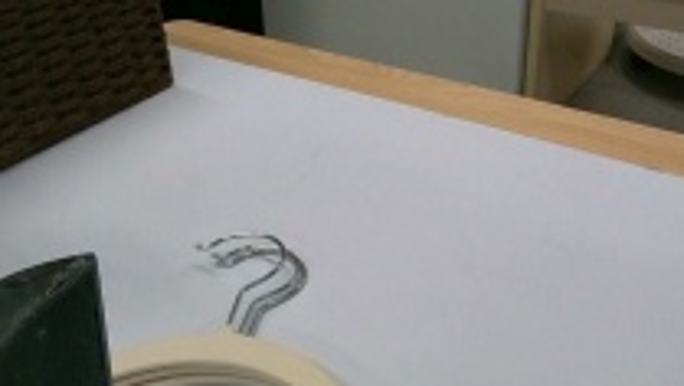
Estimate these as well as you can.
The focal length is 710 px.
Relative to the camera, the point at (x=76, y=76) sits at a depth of 20.8 inches.
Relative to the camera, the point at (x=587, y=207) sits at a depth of 16.4 inches.
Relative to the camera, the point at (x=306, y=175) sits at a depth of 18.6 inches.
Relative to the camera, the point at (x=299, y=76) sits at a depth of 25.5 inches.
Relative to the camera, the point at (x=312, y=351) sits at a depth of 13.2 inches.
